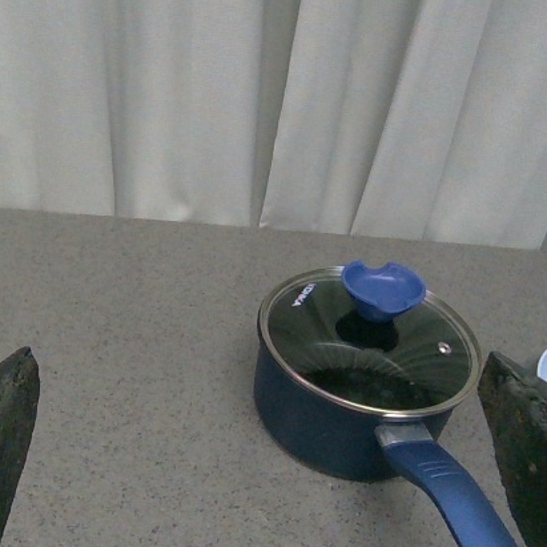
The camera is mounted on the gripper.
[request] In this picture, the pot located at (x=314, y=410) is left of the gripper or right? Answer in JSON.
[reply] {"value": "right"}
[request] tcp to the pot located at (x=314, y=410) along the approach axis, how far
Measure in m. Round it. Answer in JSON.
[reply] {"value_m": 0.19}
